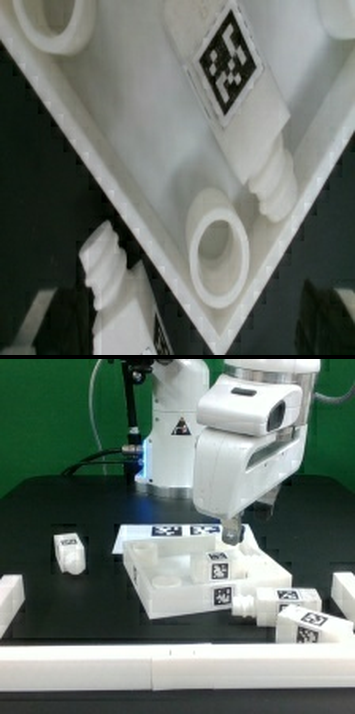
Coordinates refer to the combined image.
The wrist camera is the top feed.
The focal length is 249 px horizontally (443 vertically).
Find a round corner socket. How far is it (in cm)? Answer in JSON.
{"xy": [222, 254], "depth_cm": 16.0}
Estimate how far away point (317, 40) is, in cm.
15.5
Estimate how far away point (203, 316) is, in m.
0.139
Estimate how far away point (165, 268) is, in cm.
13.5
